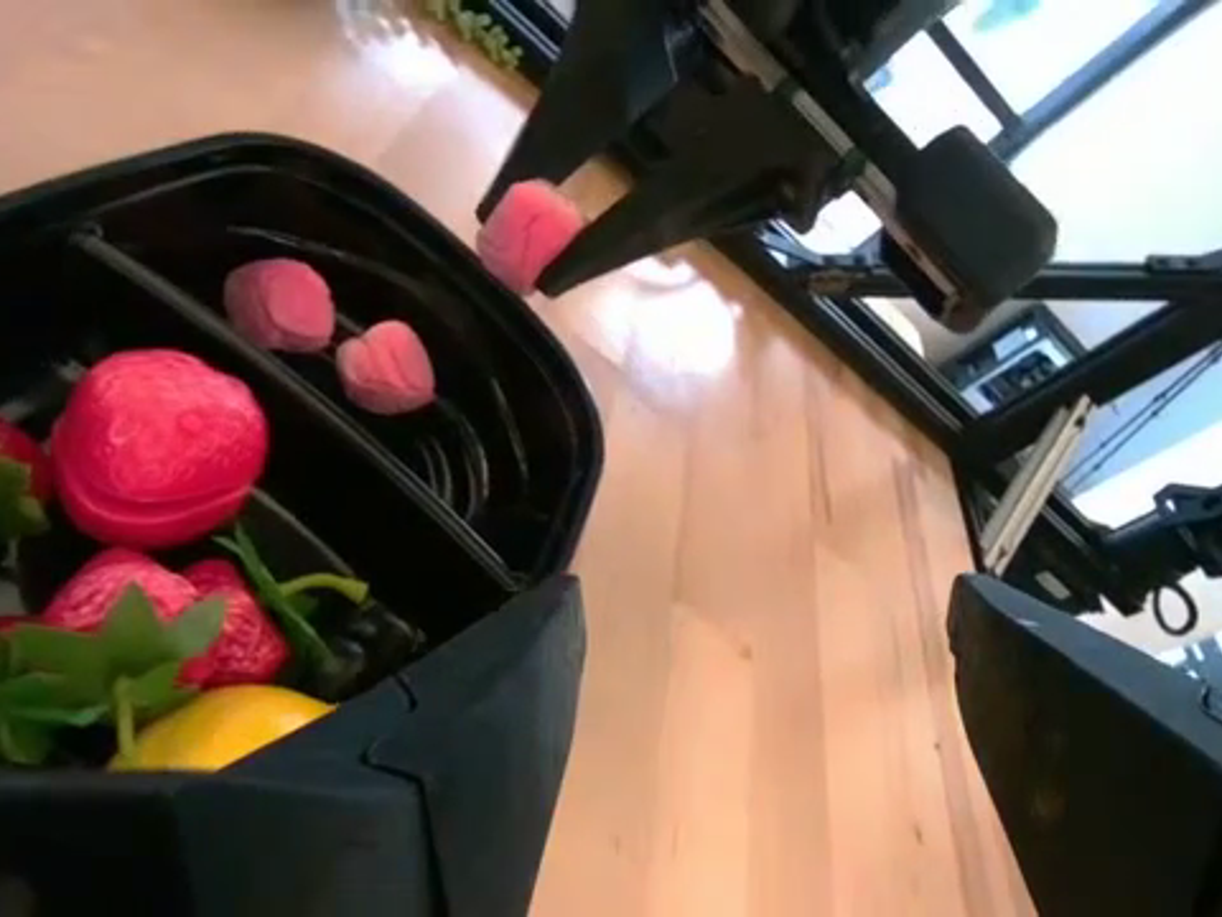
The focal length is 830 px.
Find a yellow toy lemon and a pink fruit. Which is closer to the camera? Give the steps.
Yellow toy lemon: at (235, 717), depth ~ 16.0 cm
Pink fruit: at (161, 434), depth ~ 18.0 cm
Compare the depths: 16.0 < 18.0
Answer: yellow toy lemon
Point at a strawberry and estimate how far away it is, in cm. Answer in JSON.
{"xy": [245, 653], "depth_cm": 17.7}
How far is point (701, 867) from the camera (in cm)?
27.6
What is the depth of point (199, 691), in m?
0.167
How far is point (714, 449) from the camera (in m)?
0.424
